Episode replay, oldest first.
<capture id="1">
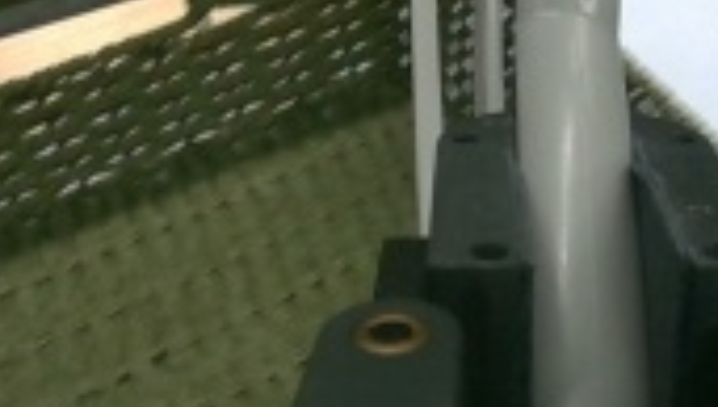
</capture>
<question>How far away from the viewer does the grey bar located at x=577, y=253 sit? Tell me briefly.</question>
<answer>It's roughly 8.9cm from the lens.</answer>
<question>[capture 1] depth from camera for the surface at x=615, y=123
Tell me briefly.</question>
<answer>Its depth is about 9.8cm.</answer>
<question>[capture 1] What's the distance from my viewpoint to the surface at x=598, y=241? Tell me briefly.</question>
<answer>Roughly 9.0cm from the viewpoint.</answer>
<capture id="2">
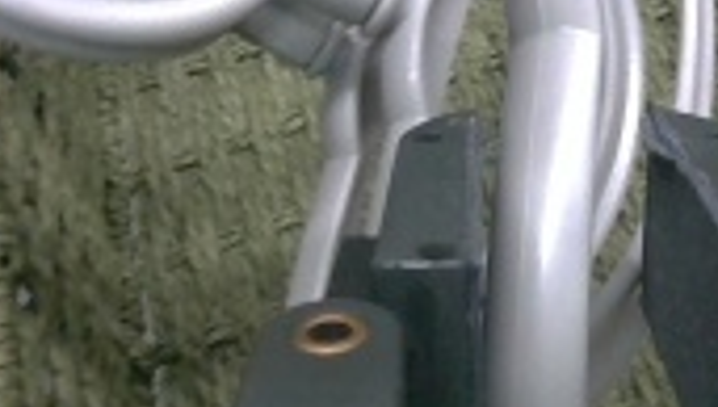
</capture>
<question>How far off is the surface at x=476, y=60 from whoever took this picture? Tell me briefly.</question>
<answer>Roughly 23.6cm.</answer>
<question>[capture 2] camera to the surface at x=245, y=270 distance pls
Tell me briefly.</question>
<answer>That's 22.0cm.</answer>
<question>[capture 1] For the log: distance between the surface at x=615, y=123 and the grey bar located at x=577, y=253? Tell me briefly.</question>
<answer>Estimated: 1.7cm.</answer>
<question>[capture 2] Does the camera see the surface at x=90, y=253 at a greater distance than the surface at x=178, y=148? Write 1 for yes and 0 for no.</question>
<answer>0</answer>
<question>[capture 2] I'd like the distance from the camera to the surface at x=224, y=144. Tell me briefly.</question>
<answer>Somewhere near 23.6cm.</answer>
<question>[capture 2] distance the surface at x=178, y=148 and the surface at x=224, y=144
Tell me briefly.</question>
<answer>They're about 1.2cm apart.</answer>
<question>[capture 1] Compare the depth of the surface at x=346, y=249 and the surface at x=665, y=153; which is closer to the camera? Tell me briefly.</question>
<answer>It looks like the surface at x=665, y=153 is nearer.</answer>
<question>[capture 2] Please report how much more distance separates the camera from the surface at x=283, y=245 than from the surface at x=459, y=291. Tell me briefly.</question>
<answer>Just about 14.3cm.</answer>
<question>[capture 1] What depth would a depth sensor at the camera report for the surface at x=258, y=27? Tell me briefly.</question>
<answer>Maybe 35.9cm.</answer>
